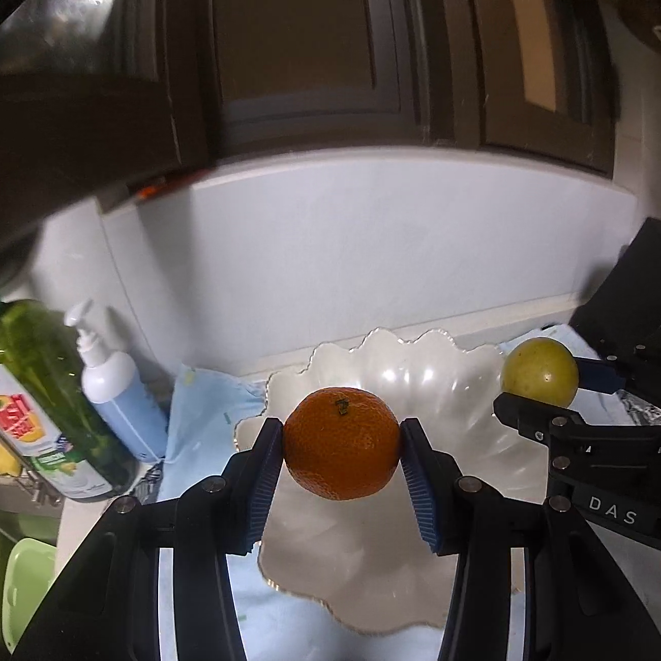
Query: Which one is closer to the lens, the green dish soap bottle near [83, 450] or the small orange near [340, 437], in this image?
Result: The small orange
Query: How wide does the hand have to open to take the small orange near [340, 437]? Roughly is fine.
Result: About 4 cm
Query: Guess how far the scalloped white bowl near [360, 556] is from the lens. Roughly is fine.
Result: About 20 cm
